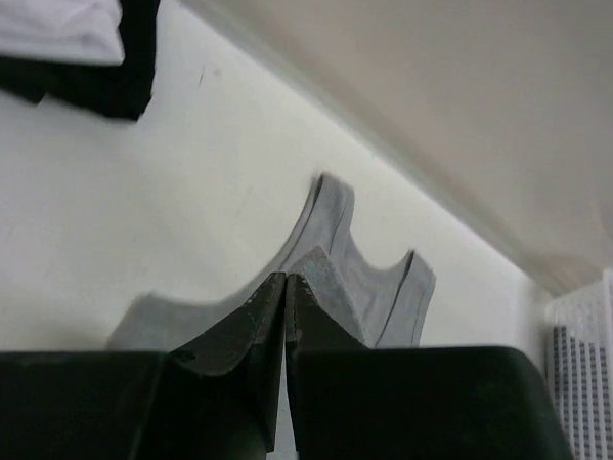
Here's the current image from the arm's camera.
the spot at <564, 101> z distance from camera: 41.5 centimeters
distance from camera to the spot at <103, 156>: 30.4 centimeters
farther from viewpoint the spot at <341, 220> vs the spot at <120, 43>: The spot at <341, 220>
point-to-point distance the spot at <455, 138>–the spot at <564, 101>: 11.6 centimeters
the spot at <103, 156> to the spot at <341, 220> dist: 24.1 centimeters
